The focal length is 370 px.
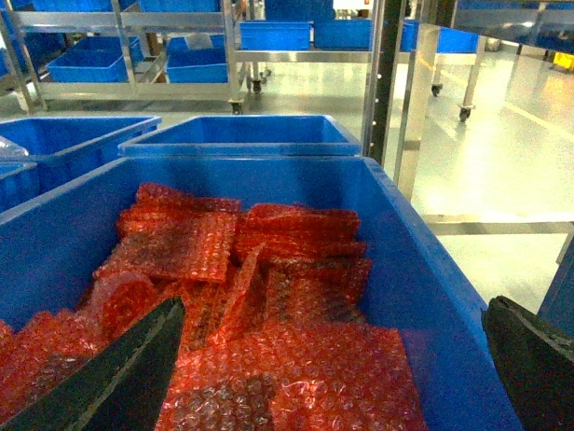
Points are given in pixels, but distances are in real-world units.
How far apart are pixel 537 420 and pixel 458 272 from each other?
0.155m

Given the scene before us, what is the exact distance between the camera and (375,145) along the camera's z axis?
0.790m

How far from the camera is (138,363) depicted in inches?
2.93

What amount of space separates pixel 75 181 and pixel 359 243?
32.2 centimetres

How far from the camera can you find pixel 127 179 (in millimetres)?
498

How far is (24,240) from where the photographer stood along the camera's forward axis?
12.61 inches

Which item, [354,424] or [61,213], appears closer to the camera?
[354,424]

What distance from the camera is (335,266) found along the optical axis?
1.369 ft

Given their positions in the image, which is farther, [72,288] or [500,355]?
[72,288]

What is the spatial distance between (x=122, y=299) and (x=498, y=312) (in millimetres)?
297

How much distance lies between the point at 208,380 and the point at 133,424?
0.176 m

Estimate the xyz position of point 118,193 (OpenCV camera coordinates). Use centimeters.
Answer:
(-21.1, -2.7, 47.4)

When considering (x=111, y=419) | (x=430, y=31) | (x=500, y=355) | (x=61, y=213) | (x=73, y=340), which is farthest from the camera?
(x=430, y=31)

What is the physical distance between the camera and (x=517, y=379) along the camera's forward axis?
0.276 ft

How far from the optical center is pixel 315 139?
0.954 meters

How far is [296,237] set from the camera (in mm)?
432

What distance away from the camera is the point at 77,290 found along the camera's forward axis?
0.384 meters

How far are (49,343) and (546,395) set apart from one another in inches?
11.15

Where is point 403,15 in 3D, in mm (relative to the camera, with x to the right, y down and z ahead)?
(207, -357, 666)

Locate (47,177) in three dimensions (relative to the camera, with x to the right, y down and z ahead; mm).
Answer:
(-327, -51, 518)

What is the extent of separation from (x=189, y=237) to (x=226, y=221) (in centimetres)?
4.9

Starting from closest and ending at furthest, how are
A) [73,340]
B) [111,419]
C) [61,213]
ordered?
[111,419], [73,340], [61,213]
